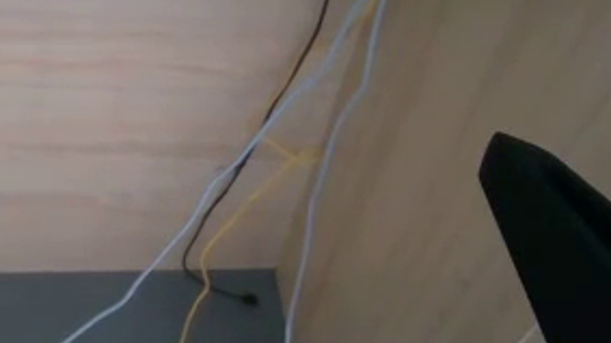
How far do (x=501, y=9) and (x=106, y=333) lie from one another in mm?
791

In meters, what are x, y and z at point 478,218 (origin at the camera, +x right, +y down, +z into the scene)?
(0.156, 0.045, 0.722)

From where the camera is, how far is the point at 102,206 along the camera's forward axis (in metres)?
1.11

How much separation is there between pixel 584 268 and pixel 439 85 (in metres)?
0.69

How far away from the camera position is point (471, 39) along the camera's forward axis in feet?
2.42

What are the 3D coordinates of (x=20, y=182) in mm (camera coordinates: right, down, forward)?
(-422, 16, 1034)

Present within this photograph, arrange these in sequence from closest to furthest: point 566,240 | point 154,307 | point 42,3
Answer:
1. point 566,240
2. point 42,3
3. point 154,307

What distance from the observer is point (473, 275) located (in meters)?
0.73

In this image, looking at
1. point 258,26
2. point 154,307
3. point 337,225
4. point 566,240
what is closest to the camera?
point 566,240

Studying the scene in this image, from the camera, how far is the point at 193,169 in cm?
108.8

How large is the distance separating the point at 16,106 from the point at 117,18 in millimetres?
197

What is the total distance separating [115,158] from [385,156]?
39.3cm

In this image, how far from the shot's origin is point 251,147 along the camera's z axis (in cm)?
106.8

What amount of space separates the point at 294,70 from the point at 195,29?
0.501 ft

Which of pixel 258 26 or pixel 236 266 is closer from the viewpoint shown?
pixel 258 26

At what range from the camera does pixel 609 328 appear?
10.5 cm

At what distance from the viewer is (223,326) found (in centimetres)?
121.5

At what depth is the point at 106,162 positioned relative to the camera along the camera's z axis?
104.4 cm

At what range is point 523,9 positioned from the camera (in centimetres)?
66.6

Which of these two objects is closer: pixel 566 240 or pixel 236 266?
pixel 566 240

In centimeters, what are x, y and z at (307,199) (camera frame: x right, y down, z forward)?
(0.1, 4.4, 114.2)

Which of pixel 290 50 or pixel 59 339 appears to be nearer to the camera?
pixel 290 50

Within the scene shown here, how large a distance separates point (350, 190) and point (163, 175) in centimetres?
28.7
